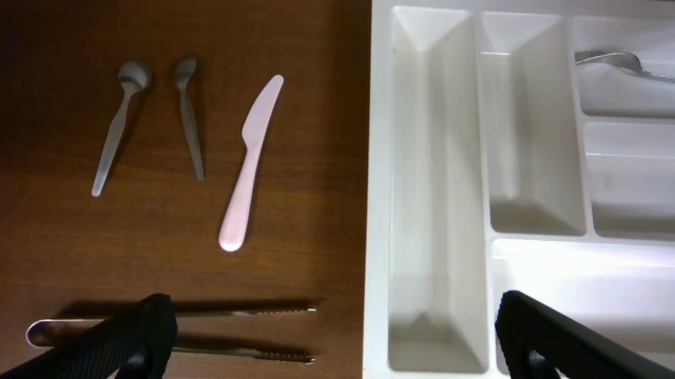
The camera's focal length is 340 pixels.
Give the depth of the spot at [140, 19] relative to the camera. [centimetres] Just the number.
34.7
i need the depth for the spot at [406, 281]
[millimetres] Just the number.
297
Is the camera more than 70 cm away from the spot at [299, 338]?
no
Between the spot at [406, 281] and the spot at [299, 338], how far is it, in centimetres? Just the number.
10.3
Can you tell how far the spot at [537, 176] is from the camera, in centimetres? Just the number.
31.5
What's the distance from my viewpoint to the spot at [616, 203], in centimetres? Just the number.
31.6
